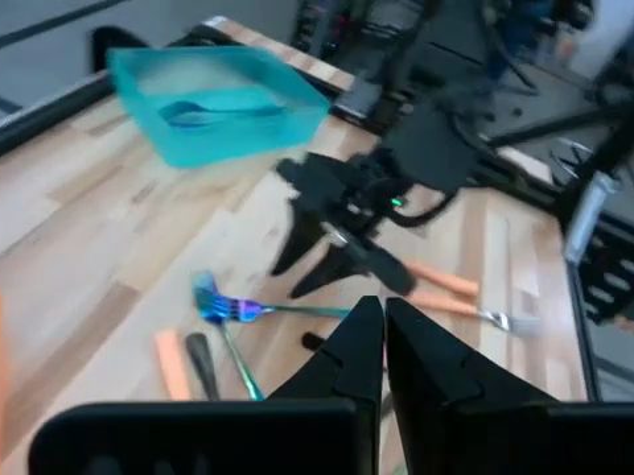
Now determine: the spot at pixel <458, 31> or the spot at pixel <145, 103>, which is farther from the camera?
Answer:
spot at pixel <145, 103>
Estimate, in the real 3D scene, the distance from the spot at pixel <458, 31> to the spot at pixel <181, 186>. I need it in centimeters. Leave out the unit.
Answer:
35.5
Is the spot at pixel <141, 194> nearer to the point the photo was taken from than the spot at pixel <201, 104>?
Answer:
yep
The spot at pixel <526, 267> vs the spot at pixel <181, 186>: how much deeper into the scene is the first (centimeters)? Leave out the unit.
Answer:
9.0
